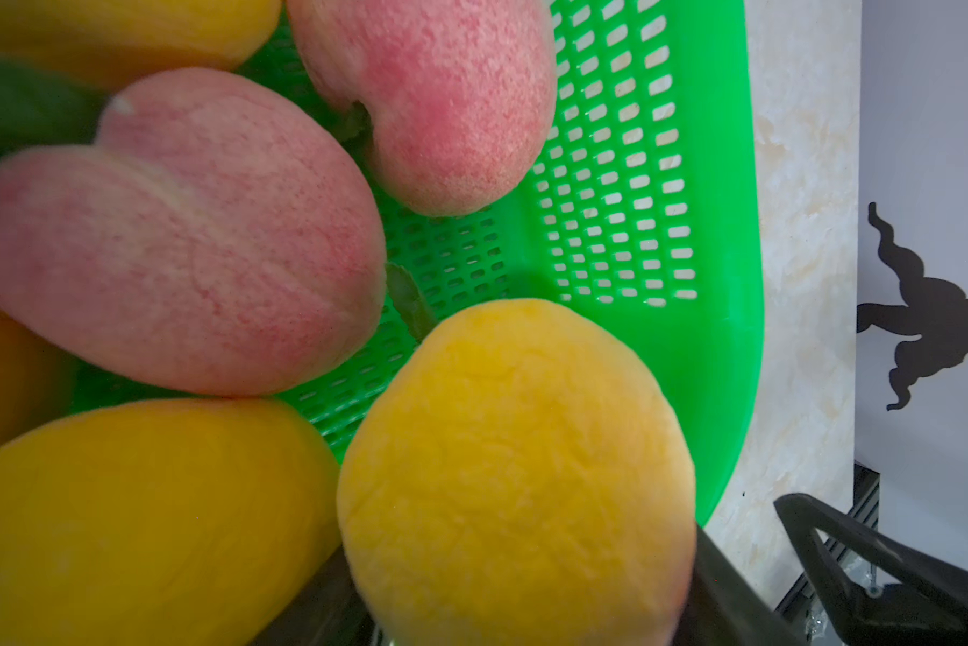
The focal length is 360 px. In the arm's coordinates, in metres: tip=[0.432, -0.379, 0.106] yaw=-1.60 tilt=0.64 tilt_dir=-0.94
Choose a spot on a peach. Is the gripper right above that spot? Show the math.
Peach: pixel (191, 238)
Going straight down, the gripper lands at: (429, 414)
Offset right in the picture: about -0.063 m
Offset up in the picture: about 0.065 m
Picture right, in the arm's axes = (cos(yaw), sin(yaw)) = (cos(-1.60), sin(-1.60)) = (-0.029, -1.000)
Picture up, in the arm's axes = (-sin(yaw), cos(yaw)) = (1.000, -0.029)
Move = offset right * picture right + offset up * picture up = -0.063 * (-0.029, -1.000) + 0.065 * (1.000, -0.029) = (0.067, 0.061) m
Target = tip + move = (0.432, -0.379) + (0.067, 0.061) = (0.499, -0.318) m
Distance to move = sqrt(0.067^2 + 0.061^2) = 0.091 m
Lined up (within 0.02 m)? 0.091 >= 0.02, so no
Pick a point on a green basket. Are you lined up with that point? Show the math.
Green basket: pixel (625, 232)
Going straight down, the gripper lands at: (429, 414)
Offset right in the picture: about 0.068 m
Offset up in the picture: about 0.075 m
Picture right, in the arm's axes = (cos(yaw), sin(yaw)) = (cos(-1.60), sin(-1.60)) = (-0.029, -1.000)
Picture up, in the arm's axes = (-sin(yaw), cos(yaw)) = (1.000, -0.029)
Move = offset right * picture right + offset up * picture up = 0.068 * (-0.029, -1.000) + 0.075 * (1.000, -0.029) = (0.073, -0.070) m
Target = tip + move = (0.432, -0.379) + (0.073, -0.070) = (0.505, -0.449) m
Distance to move = sqrt(0.073^2 + (-0.070)^2) = 0.101 m
Lined up (within 0.02 m)? 0.101 >= 0.02, so no
